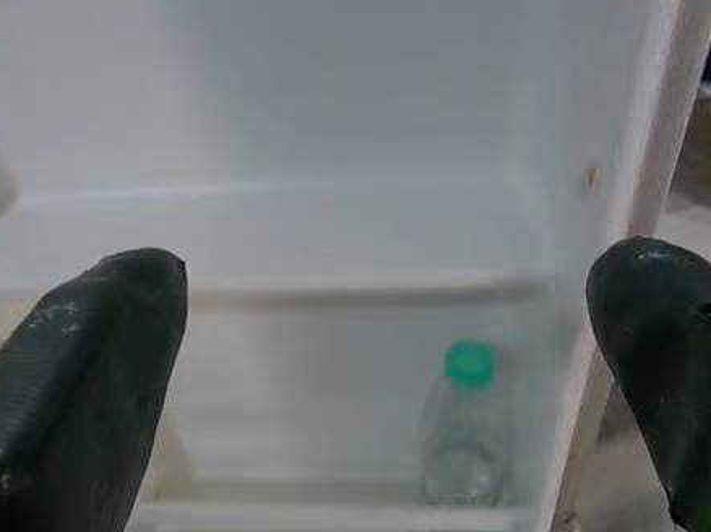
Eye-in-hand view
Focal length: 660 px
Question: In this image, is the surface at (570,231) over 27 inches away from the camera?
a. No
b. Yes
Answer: a

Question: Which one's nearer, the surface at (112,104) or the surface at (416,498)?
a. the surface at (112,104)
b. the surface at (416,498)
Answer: a

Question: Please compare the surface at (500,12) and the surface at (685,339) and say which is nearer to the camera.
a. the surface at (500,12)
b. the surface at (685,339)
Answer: b

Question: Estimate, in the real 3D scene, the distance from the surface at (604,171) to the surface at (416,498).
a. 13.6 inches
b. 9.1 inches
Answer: a

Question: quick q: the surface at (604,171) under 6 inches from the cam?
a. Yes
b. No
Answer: b

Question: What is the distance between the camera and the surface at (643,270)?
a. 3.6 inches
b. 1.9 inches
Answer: a

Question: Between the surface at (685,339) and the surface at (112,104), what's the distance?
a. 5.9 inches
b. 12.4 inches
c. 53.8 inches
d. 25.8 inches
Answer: b

